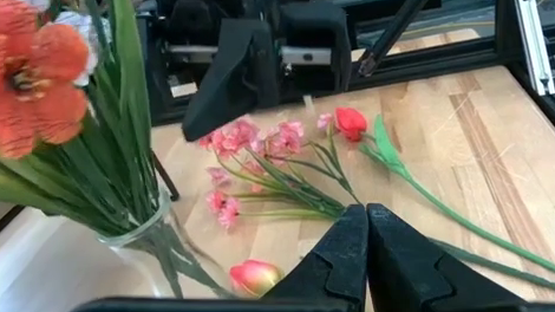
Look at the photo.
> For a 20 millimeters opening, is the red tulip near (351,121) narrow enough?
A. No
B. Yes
A.
